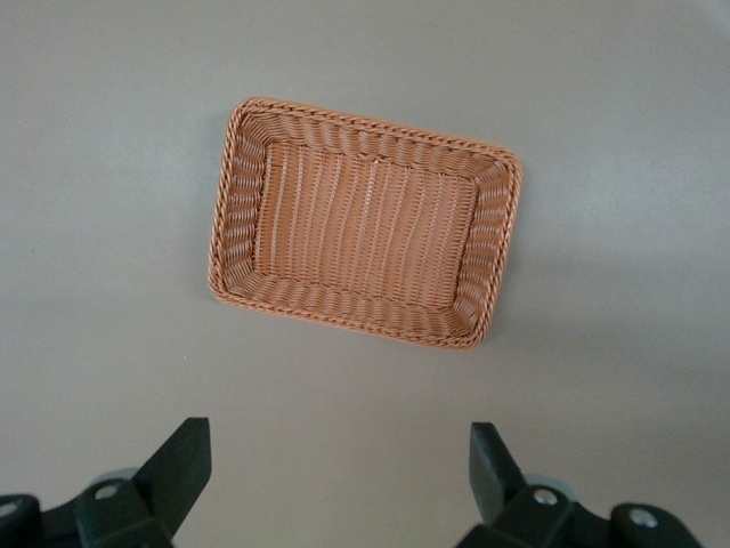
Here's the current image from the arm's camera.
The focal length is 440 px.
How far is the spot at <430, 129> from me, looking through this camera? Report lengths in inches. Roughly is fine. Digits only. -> 22
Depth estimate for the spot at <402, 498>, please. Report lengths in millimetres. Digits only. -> 633
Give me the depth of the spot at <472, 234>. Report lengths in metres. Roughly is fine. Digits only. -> 0.57
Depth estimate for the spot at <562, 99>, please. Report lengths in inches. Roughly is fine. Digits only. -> 22
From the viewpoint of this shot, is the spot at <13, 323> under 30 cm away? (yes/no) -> no
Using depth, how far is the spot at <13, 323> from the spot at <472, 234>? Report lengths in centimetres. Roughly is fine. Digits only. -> 64
